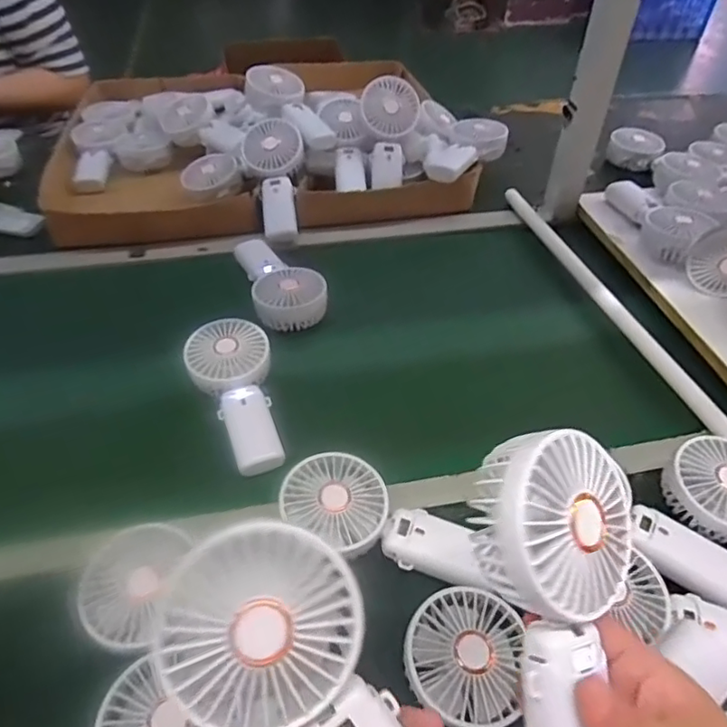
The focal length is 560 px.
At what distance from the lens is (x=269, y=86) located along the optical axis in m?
0.835

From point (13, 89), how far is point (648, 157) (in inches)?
44.60

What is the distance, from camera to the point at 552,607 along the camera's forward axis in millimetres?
252

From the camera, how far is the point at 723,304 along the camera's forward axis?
628 mm

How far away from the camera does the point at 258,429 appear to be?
54.9 centimetres

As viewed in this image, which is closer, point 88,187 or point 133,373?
point 133,373

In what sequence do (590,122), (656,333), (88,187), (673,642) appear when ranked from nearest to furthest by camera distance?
(673,642), (656,333), (590,122), (88,187)

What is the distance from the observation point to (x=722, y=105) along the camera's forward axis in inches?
45.25

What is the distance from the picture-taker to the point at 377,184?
0.828 meters

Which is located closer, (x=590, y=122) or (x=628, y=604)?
(x=628, y=604)

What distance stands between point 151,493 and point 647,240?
721 millimetres

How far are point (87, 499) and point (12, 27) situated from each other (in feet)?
2.881

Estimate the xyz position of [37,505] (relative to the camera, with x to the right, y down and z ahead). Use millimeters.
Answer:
(-388, 170, 671)

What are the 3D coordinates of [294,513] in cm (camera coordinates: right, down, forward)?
(-5.6, 12.2, 45.9)

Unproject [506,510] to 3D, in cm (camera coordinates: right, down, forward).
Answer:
(6.5, 6.6, 25.5)

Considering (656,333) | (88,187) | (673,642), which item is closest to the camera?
(673,642)

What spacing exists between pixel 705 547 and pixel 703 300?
31.7 cm

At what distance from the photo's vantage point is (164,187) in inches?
34.13

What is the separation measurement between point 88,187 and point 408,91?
50.4 centimetres

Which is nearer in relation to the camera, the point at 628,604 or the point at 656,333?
the point at 628,604

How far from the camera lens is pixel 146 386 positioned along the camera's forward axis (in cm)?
76.3

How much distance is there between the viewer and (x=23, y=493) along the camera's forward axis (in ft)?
2.184

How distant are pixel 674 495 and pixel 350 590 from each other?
0.360 metres
